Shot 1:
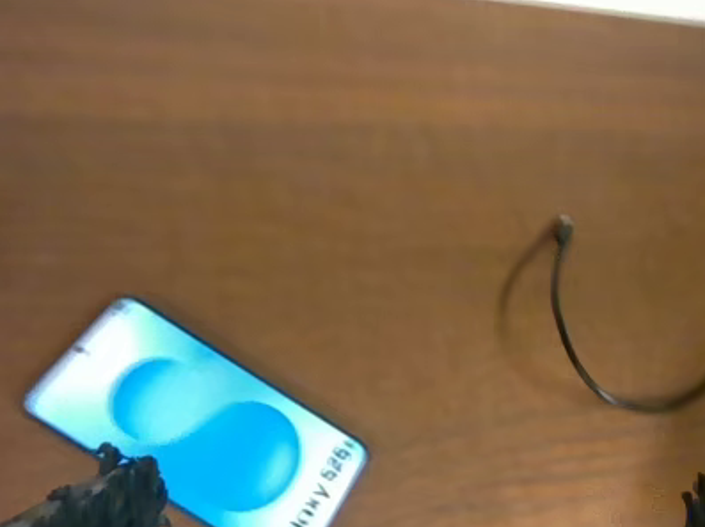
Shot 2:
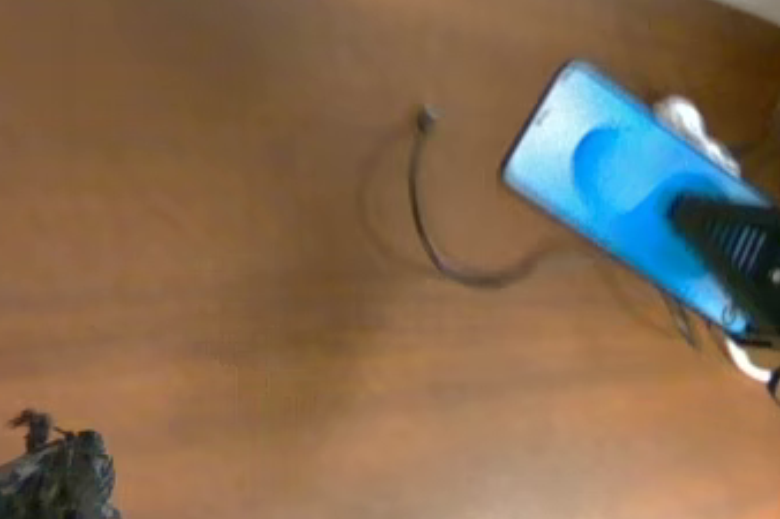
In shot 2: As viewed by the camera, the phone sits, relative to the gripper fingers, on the right.
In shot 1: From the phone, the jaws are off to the right as seen in the photo.
